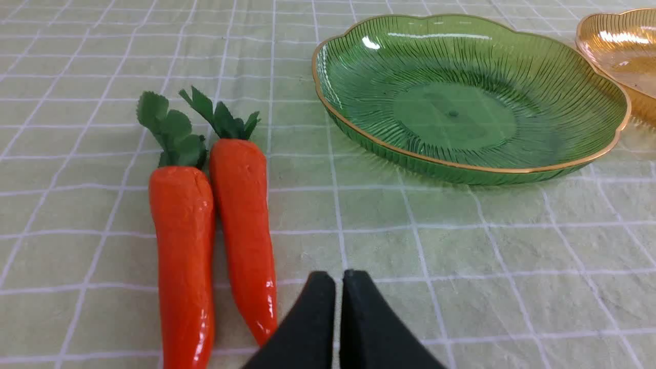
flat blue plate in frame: False
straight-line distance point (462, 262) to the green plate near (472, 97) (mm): 196
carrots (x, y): (241, 225)
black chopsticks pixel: Black chopsticks not visible
